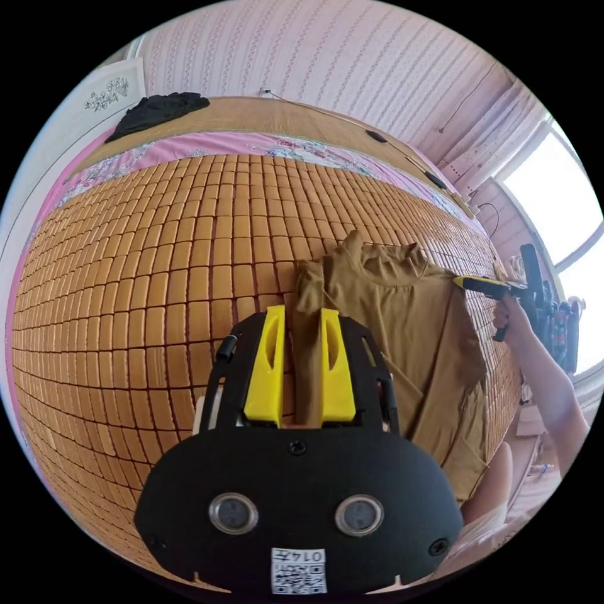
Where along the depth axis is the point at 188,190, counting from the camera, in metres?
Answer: about 0.20 metres
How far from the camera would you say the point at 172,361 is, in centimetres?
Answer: about 13 centimetres
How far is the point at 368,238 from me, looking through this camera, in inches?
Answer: about 10 inches
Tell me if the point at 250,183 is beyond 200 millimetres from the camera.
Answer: yes
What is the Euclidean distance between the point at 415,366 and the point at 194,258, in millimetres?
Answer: about 297 millimetres
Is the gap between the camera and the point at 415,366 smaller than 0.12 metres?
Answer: no
